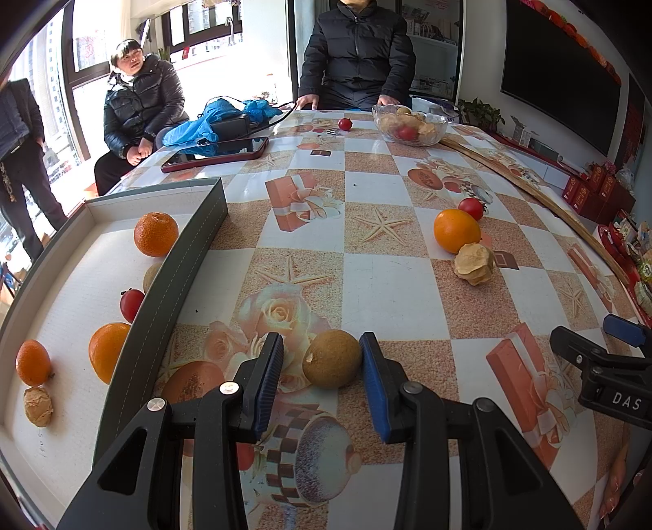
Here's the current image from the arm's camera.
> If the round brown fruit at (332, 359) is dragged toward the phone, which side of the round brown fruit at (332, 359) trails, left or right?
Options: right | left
right
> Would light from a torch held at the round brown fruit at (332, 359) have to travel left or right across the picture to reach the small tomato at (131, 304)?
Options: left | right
left
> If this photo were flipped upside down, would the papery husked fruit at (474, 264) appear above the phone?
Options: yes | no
yes
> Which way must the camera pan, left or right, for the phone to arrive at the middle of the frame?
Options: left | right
left
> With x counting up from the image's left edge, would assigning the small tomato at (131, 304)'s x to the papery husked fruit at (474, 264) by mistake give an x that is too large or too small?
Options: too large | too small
too small
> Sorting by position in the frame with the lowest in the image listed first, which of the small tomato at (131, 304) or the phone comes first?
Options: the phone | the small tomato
the small tomato
